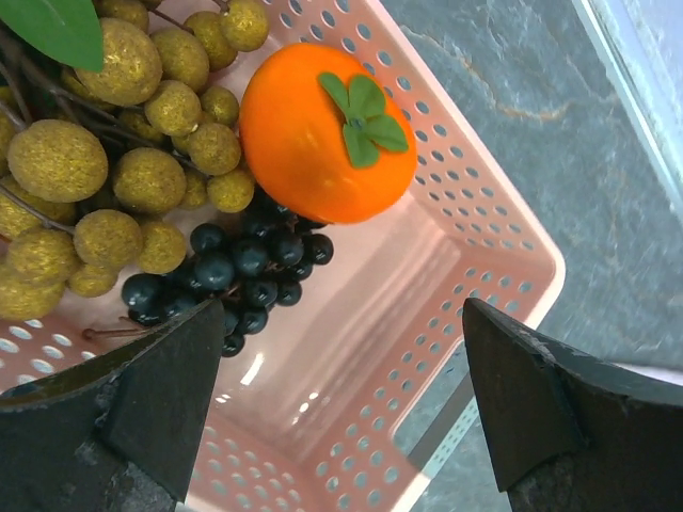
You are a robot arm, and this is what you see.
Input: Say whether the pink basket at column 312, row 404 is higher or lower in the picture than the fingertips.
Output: lower
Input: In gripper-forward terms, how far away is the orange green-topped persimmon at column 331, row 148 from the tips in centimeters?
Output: approximately 6.1 centimeters
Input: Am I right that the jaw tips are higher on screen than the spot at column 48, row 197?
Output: no
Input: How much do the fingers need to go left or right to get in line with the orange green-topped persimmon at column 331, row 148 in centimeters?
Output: left by 0.4 centimeters
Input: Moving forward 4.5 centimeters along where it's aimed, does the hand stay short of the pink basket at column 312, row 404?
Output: no
